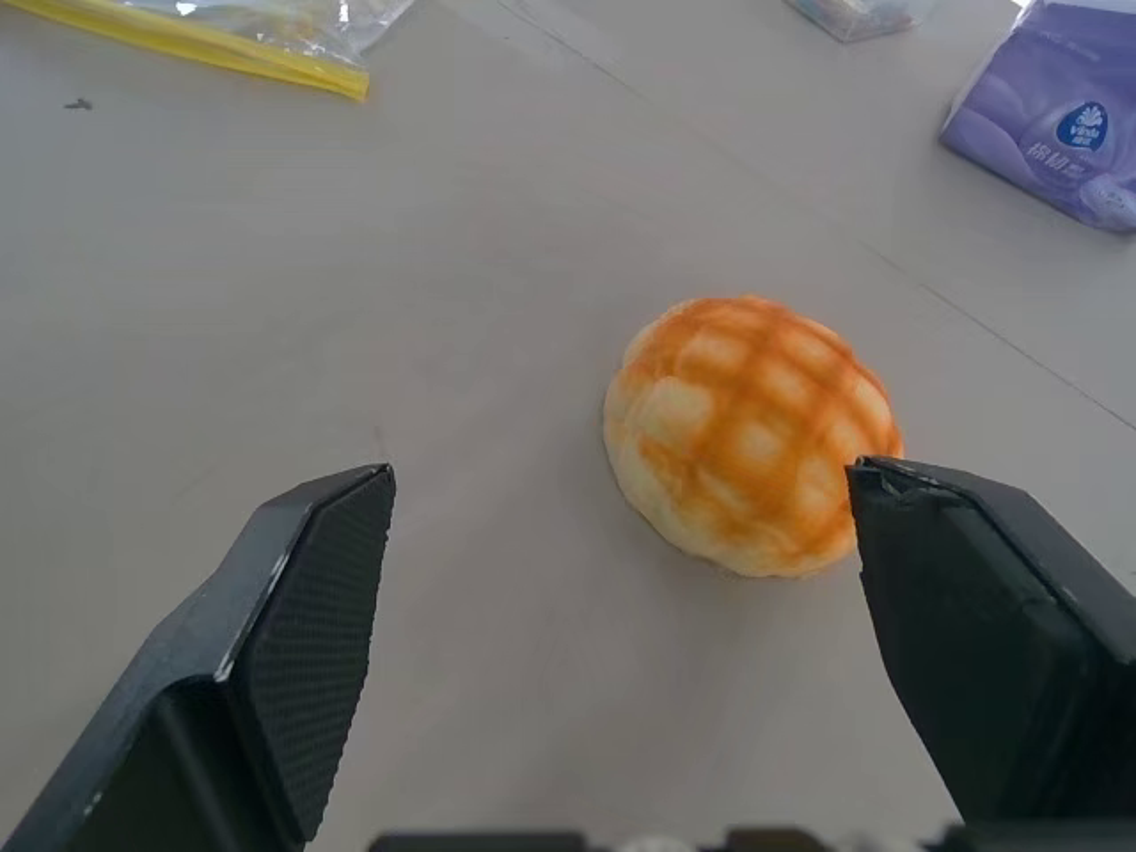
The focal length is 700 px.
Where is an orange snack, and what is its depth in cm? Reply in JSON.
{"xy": [739, 407], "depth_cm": 18.3}
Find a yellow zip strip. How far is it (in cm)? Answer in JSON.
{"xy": [187, 39], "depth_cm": 27.3}
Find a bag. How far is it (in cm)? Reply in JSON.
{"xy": [309, 43], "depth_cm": 30.6}
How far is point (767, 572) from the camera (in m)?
0.191
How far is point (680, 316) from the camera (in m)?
0.209
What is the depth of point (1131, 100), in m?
0.330
